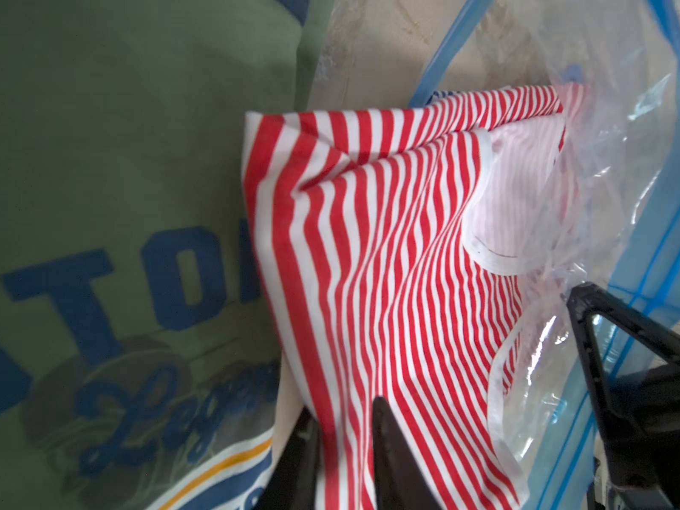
<question>In this picture, how far from the camera is point (549, 189)? I need it in cm. No need to be exact. Leave out the unit.</question>
<answer>21</answer>
<question>Checking: how far is point (148, 396) from my camera right now? I need it in cm. No need to be exact. Leave out the unit.</question>
<answer>8</answer>
<question>Pick the farther one: point (630, 412) or point (132, 351).</question>
<answer>point (630, 412)</answer>
<question>What's the distance to point (407, 299) from the camera position? I need it in cm. No need to be exact. Leave out the unit.</question>
<answer>15</answer>
<question>how far point (159, 479) from point (630, 412)
I need it in cm. No need to be exact. Leave out the unit.</question>
<answer>22</answer>
<question>Work out how far point (407, 299) is from point (148, 396). I need it in cm. No need to be exact. Leave out the unit.</question>
<answer>11</answer>
